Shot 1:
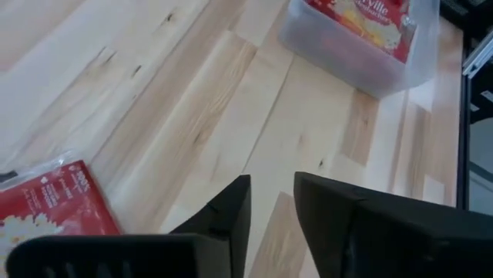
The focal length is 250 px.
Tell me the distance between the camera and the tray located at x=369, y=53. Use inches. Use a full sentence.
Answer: The camera is separated from the tray located at x=369, y=53 by 10.9 in.
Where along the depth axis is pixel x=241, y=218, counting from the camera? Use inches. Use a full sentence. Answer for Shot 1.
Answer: The distance between the lens and pixel x=241, y=218 is 2.9 in.
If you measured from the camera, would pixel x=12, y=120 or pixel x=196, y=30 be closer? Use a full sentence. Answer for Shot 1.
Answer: Of pixel x=12, y=120 and pixel x=196, y=30, the lower depth value goes to pixel x=12, y=120.
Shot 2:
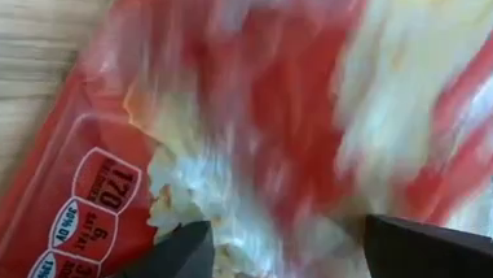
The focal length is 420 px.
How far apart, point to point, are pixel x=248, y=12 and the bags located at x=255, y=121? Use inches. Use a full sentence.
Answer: The real-world distance between pixel x=248, y=12 and the bags located at x=255, y=121 is approximately 1.1 in.
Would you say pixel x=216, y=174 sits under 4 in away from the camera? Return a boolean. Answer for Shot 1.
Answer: False
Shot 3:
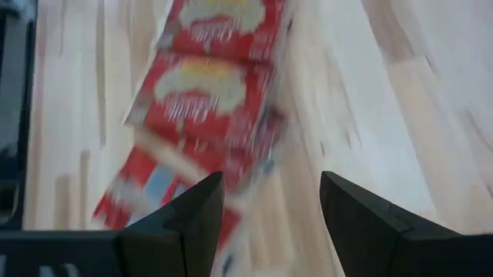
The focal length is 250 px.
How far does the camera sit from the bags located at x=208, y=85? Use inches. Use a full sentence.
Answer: The distance between the lens and the bags located at x=208, y=85 is 11.2 in.
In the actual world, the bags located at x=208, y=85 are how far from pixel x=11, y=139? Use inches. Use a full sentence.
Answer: The bags located at x=208, y=85 and pixel x=11, y=139 are 12.6 in apart.
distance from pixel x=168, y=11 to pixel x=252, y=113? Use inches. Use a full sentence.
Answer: In the real scene, pixel x=168, y=11 and pixel x=252, y=113 are separated by 8.2 in, point to point.
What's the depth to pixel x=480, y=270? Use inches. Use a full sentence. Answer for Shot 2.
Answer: The estimated depth of pixel x=480, y=270 from the camera is 2.6 in.
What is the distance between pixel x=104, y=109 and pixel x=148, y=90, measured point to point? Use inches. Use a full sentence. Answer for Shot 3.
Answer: Pixel x=104, y=109 and pixel x=148, y=90 sit about 3.5 in from each other.
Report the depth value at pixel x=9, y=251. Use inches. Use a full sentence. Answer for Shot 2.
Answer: The camera sees pixel x=9, y=251 at a depth of 3.3 in.
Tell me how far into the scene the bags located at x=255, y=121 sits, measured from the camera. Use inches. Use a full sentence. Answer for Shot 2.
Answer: The z-distance from the camera to the bags located at x=255, y=121 is 4.4 in.
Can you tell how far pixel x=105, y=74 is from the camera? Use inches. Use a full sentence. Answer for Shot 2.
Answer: The z-distance from the camera to pixel x=105, y=74 is 3.6 in.
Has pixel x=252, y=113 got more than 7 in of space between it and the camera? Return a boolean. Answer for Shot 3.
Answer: True
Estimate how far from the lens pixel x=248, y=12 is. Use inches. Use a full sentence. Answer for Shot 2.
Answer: Pixel x=248, y=12 has a depth from the camera of 4.1 in.
